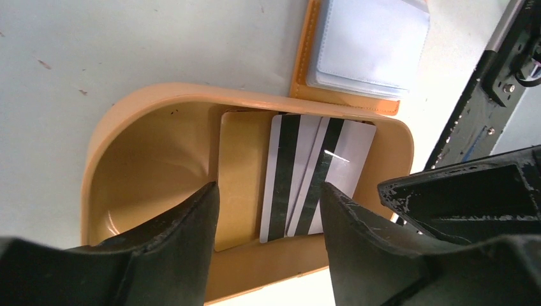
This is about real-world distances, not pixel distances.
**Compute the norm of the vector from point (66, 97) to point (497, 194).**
18.6 cm.

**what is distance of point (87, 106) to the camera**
11.6 cm.

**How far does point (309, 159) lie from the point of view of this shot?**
17.7 cm.

